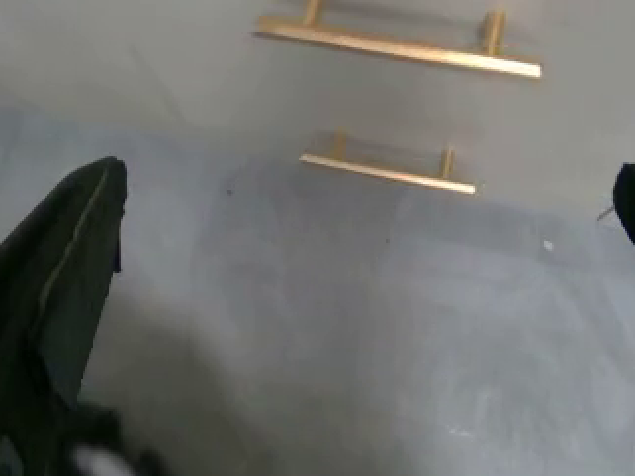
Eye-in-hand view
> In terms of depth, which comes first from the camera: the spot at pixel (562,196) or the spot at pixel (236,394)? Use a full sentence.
Between the spot at pixel (562,196) and the spot at pixel (236,394), the one closer to the camera is the spot at pixel (562,196).
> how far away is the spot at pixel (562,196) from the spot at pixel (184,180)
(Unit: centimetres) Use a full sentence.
Taking depth into account, the spot at pixel (184,180) and the spot at pixel (562,196) are 40.6 cm apart.
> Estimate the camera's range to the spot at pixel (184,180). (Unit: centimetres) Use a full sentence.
The spot at pixel (184,180) lies at roughly 74.5 cm from the camera.
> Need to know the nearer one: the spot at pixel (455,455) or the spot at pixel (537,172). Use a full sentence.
In this photo, of the spot at pixel (455,455) and the spot at pixel (537,172), the one closer to the camera is the spot at pixel (537,172).
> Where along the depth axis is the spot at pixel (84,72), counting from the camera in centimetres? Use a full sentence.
Judging by eye, the spot at pixel (84,72) is 56.0 cm from the camera.
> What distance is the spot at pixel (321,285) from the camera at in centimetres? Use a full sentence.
In camera coordinates, the spot at pixel (321,285) has a depth of 71.5 cm.
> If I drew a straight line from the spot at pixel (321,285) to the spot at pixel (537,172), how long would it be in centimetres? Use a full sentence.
The segment joining the spot at pixel (321,285) and the spot at pixel (537,172) has a length of 26.7 cm.
